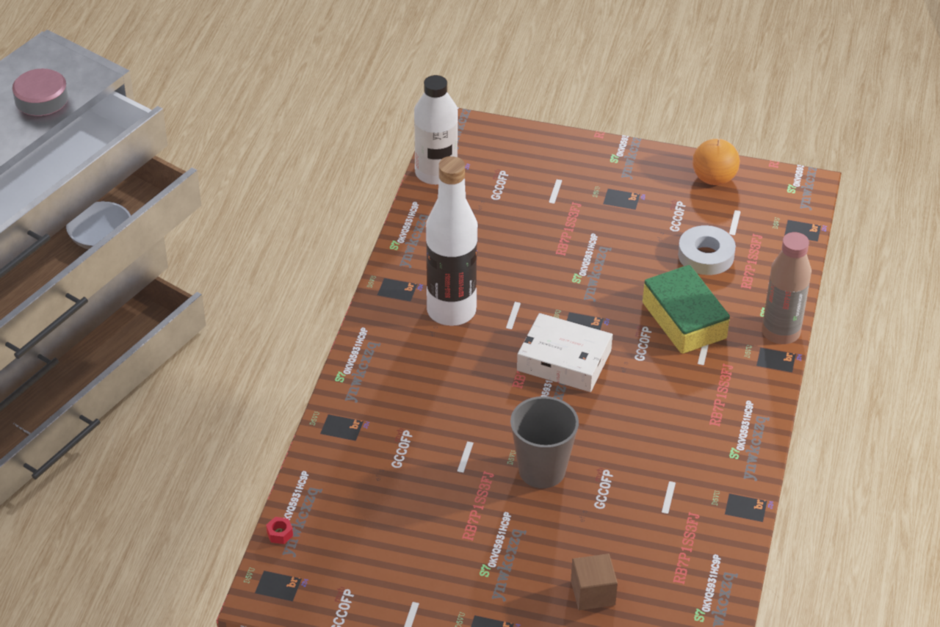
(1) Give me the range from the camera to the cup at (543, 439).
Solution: The depth is 2.29m.
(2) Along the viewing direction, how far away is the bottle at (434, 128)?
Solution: I'd say 2.56m.
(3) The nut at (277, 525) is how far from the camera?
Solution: The nut at (277, 525) sits about 2.22m away.
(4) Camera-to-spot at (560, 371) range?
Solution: It's 2.37m away.
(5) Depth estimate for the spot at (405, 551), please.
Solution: Close to 2.20m.
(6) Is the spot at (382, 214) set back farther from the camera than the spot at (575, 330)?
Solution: yes
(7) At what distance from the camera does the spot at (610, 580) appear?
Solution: Its depth is about 2.13m.
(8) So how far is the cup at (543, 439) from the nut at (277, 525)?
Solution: Estimated: 0.32m.
